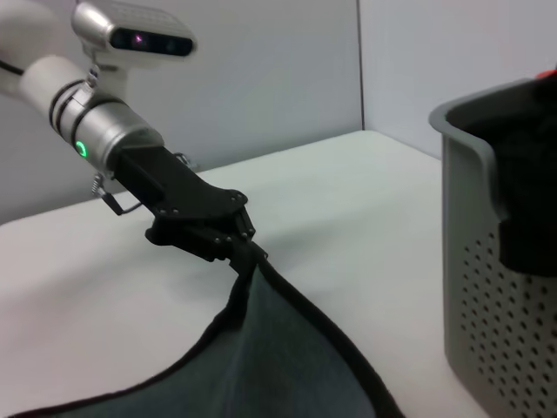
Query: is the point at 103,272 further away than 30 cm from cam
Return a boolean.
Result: True
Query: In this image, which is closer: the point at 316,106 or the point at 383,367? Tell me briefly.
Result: The point at 383,367 is closer.
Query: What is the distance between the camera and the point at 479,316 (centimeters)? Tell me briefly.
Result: It's roughly 33.8 cm from the lens.
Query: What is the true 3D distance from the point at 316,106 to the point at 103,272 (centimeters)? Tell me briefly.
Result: 46.9 cm
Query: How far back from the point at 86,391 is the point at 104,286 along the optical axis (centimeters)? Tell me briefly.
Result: 14.4 cm.
